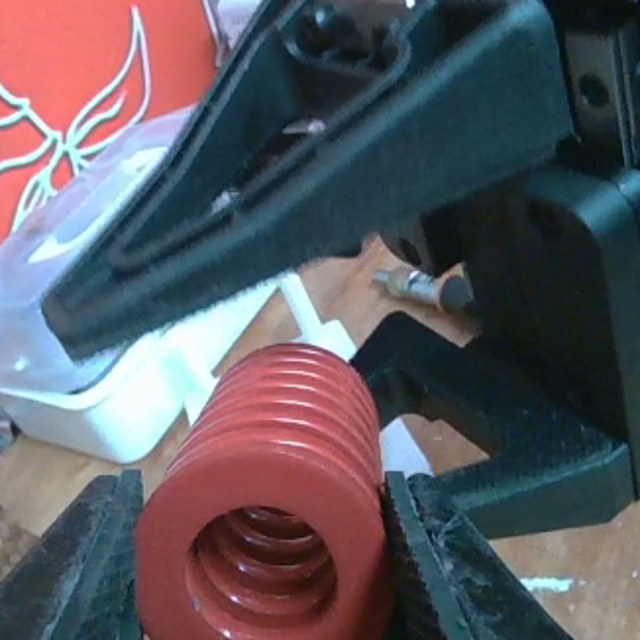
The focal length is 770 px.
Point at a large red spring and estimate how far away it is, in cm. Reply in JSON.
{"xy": [266, 586], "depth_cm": 8.8}
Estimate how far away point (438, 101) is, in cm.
9.9
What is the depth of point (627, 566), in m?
0.329
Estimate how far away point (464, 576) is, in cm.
6.5
